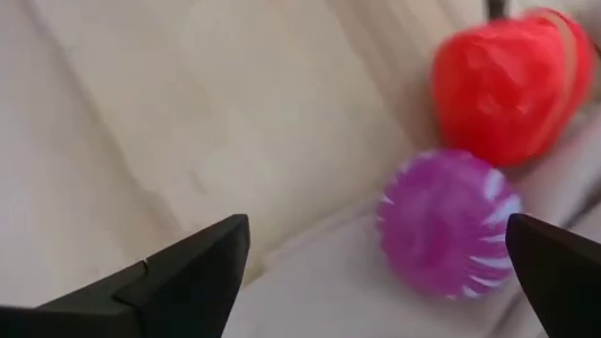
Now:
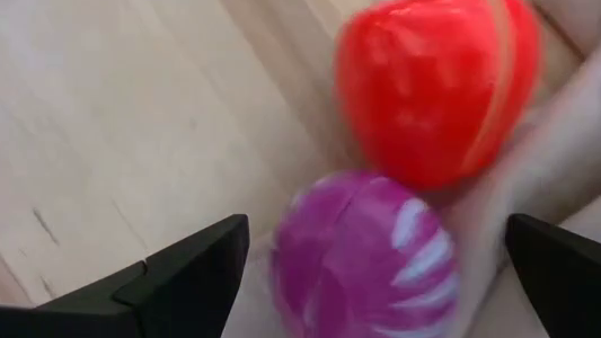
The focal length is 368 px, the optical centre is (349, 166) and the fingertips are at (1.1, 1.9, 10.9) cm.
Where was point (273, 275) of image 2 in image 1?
[384, 221]
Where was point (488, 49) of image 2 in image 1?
[554, 64]
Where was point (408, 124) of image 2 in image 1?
[490, 117]
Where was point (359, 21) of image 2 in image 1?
[457, 40]
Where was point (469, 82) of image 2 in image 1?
[538, 90]
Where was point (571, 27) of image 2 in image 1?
out of view
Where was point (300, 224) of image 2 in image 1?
[408, 185]
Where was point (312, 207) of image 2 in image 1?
[418, 173]
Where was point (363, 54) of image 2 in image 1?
[457, 66]
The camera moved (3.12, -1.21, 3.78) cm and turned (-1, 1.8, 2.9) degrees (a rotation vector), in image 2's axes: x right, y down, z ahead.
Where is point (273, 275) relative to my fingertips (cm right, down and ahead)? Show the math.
Match in image 1: (384, 221)
Lens distortion: small
With the camera's turn undone = (384, 221) rotated by (1, -1.8, -2.9) degrees = (375, 213)
Shift in x = 375 − 273 = 102 px
Pixels from centre = 375 − 349 = 26 px
Depth = (focal length × move right − pixels from centre × move ahead) / shift = (368 × 3.12 − 26 × 3.78) / 102 = (1148.16 − 98.28) / 102 = 1049.88 / 102 = 10.3 cm
Right of the camera = (x − centre x) × depth / focal length = (273 − 349) × 10.3 / 368 = -2.1 cm
Down from the camera = (y − centre y) × depth / focal length = (275 − 166) × 10.3 / 368 = 3.1 cm
Offset = (right, down, depth) − fingertips = (-2.1, 3.1, 10.3) − (1.1, 1.9, 10.9) = (-3.2, 1.2, -0.6) cm
If I closed now, would that point be between the fingertips? maybe
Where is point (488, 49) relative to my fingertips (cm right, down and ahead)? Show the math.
Match in image 1: (554, 64)
Lens distortion: small
With the camera's turn undone = (554, 64) rotated by (1, -1.8, -2.9) degrees = (535, 49)
Shift in x = 535 − 488 = 47 px
Pixels from centre = 535 − 349 = 186 px
Depth = (focal length × move right − pixels from centre × move ahead) / shift = (368 × 3.12 − 186 × 3.78) / 47 = (1148.16 − 703.08) / 47 = 445.08 / 47 = 9.5 cm
Right of the camera = (x − centre x) × depth / focal length = (488 − 349) × 9.5 / 368 = 3.6 cm
Down from the camera = (y − centre y) × depth / focal length = (49 − 166) × 9.5 / 368 = -3.0 cm
Offset = (right, down, depth) − fingertips = (3.6, -3.0, 9.5) − (1.1, 1.9, 10.9) = (2.5, -4.9, -1.4) cm
If I closed now, would that point be between the fingertips? no
